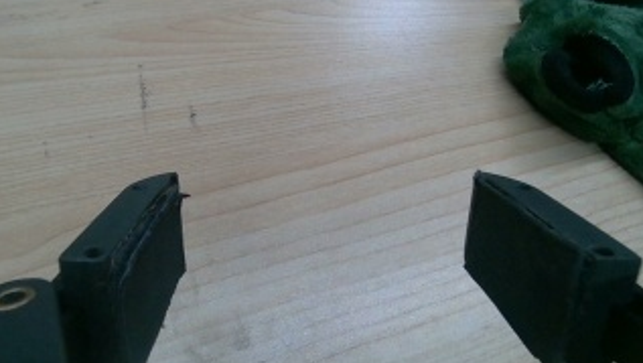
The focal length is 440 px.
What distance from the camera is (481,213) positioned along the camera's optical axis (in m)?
0.10

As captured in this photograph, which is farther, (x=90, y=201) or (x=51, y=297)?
(x=90, y=201)

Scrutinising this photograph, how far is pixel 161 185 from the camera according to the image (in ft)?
0.28

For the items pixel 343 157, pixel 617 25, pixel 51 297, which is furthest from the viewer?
pixel 617 25

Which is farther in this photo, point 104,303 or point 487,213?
point 487,213

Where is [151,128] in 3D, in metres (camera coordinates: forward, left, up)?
(0.190, 0.076, 0.024)

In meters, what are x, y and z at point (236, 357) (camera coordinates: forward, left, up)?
(0.146, 0.029, -0.059)

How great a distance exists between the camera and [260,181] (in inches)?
7.19

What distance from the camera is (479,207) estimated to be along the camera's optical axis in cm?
9.7

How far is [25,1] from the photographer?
22.4 cm

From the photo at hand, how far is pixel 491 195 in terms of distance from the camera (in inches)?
3.64

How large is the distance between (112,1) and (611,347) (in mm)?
259

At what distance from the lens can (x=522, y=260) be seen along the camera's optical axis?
0.278 ft

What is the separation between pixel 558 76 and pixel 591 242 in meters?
0.15

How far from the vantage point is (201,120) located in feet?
0.64

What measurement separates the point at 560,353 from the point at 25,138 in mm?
202

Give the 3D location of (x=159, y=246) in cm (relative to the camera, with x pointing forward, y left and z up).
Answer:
(8.0, 3.0, -1.2)

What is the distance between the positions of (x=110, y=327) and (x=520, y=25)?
266 millimetres

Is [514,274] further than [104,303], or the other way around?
[514,274]

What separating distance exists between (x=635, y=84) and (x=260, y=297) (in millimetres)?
182

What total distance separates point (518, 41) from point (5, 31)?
0.26m

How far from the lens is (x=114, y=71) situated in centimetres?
20.5

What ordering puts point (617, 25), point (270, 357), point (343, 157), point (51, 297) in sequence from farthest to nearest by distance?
point (617, 25), point (343, 157), point (270, 357), point (51, 297)
